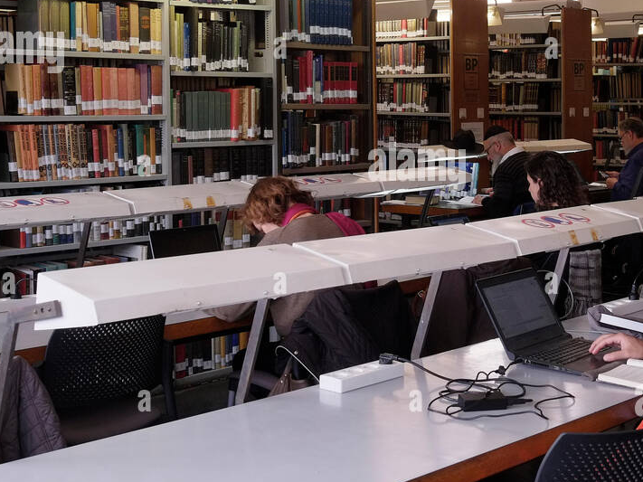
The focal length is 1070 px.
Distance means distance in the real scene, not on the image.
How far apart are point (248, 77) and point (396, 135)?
3761mm

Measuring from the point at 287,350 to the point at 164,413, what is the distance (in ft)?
2.39

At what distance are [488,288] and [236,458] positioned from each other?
1.06 metres

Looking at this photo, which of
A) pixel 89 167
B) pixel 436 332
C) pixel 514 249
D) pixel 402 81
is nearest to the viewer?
pixel 514 249

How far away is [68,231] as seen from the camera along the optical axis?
5976 mm

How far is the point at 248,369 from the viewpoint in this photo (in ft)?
10.3

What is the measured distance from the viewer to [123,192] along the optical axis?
15.5 feet

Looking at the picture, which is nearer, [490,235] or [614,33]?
[490,235]

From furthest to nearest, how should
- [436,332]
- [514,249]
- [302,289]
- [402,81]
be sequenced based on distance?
[402,81] → [436,332] → [514,249] → [302,289]

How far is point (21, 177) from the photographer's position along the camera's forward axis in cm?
581

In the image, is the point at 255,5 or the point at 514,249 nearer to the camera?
the point at 514,249

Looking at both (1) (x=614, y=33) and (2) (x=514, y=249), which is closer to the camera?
(2) (x=514, y=249)

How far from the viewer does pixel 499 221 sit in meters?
3.58

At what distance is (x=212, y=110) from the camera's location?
6.55 meters

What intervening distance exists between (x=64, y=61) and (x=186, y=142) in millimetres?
834

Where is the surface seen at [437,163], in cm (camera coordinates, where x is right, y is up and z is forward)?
(86, 58, 792)

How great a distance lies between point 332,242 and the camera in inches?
118

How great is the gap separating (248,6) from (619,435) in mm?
5036

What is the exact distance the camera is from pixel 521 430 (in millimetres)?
2560

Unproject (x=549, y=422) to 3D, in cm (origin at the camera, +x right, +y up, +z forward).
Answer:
(56, -45, 261)

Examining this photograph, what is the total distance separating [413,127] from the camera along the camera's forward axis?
10.2 m

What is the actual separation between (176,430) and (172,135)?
13.0ft

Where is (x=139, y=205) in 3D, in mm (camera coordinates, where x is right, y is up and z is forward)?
(-750, 148, 4512)
